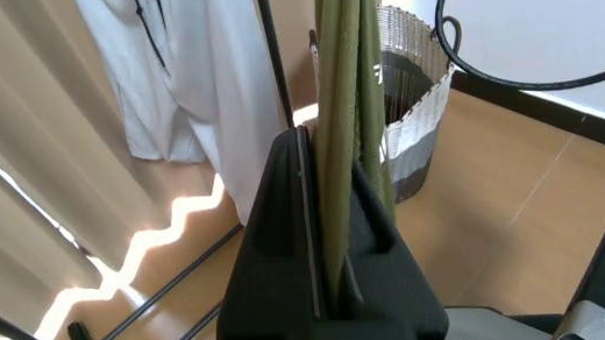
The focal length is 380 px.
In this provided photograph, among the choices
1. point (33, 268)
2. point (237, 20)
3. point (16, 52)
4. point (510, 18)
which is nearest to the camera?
point (237, 20)

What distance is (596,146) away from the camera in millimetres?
1295

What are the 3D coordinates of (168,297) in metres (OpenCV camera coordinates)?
(-0.385, 0.365, 1.087)

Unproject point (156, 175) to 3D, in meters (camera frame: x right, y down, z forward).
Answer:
(-0.446, 0.016, 1.149)

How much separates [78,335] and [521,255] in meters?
1.22

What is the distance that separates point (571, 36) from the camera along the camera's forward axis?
1.14 metres

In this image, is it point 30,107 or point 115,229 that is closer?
point 30,107

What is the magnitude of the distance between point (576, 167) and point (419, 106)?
71.2 cm

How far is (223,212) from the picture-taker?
125.5cm

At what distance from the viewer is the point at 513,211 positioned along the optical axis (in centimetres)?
116.8

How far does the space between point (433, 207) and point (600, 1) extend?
70.5 centimetres

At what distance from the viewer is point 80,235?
1066 mm

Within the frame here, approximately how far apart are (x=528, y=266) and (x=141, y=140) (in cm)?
109.0

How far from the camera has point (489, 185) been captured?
4.060ft

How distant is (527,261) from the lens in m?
1.07

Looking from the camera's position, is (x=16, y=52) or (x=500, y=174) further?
(x=500, y=174)

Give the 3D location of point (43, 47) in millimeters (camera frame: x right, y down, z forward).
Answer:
(-561, -266, 789)

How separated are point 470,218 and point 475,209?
39mm

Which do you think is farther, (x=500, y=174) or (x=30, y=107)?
(x=500, y=174)

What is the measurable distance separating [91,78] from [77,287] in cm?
63.1

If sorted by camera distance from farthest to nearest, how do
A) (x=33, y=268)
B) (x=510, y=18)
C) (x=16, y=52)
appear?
(x=510, y=18), (x=33, y=268), (x=16, y=52)

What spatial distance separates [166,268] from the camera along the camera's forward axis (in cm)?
114.3

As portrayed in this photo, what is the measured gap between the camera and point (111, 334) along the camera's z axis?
1.01 meters
